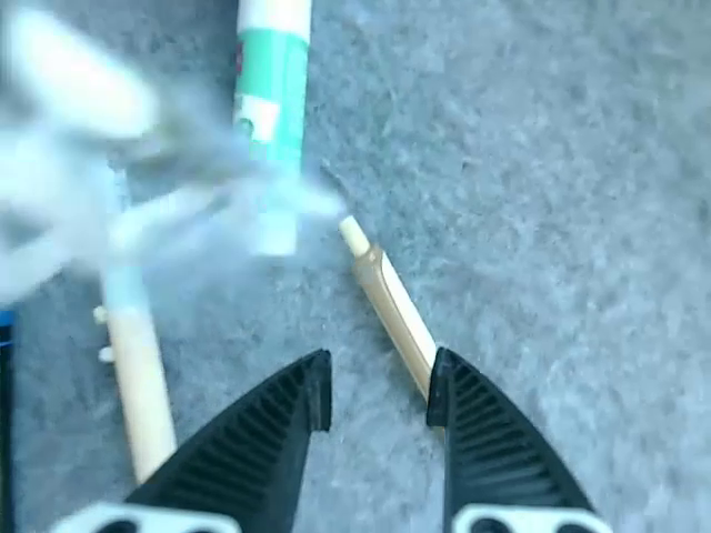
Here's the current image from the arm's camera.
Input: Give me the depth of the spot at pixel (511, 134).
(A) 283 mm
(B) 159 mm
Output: B
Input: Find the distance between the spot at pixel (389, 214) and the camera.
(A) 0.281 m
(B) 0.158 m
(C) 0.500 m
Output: B
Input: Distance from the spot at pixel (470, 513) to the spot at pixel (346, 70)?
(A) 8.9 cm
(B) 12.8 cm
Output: B
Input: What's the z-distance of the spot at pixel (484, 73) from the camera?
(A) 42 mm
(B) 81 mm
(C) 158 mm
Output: C
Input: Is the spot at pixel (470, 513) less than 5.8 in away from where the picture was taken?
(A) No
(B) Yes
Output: B
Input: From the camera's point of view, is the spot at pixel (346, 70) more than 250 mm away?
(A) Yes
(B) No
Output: B
